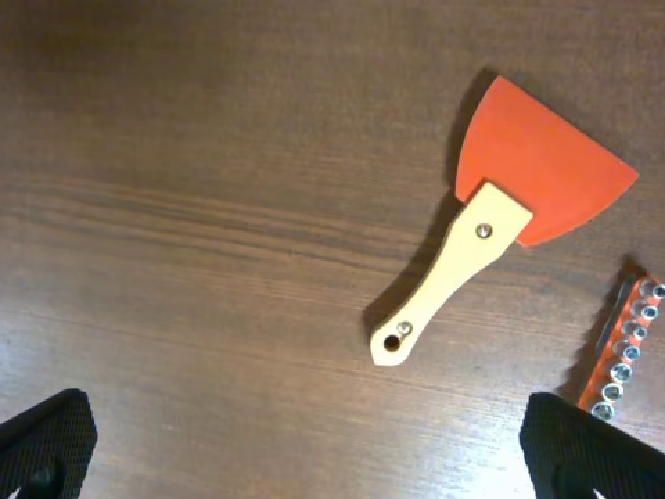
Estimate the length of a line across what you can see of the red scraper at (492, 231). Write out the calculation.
Real size: about 17.3 cm
Edges: (400, 362), (568, 124)
Size in pixels = sqrt((568 - 400)^2 + (362 - 124)^2) = 291 px
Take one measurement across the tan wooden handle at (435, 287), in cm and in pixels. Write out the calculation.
Real size: about 13.0 cm
Edges: (374, 362), (510, 198)
Size in pixels = sqrt((510 - 374)^2 + (362 - 198)^2) = 213 px
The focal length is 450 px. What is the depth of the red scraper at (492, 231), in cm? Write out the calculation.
Depth = focal length * real size / size in pixels = 450 * 17.3 / 291 = 26.8 cm
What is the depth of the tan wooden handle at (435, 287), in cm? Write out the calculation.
Depth = focal length * real size / size in pixels = 450 * 13.0 / 213 = 27.5 cm
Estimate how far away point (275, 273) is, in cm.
30.7
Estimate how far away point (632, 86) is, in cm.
26.6
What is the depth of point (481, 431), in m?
0.29
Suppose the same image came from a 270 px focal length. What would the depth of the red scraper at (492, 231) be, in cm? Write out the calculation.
Depth = focal length * real size / size in pixels = 270 * 17.3 / 291 = 16.1 cm
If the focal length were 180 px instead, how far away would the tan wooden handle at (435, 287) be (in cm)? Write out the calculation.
Depth = focal length * real size / size in pixels = 180 * 13.0 / 213 = 11.0 cm
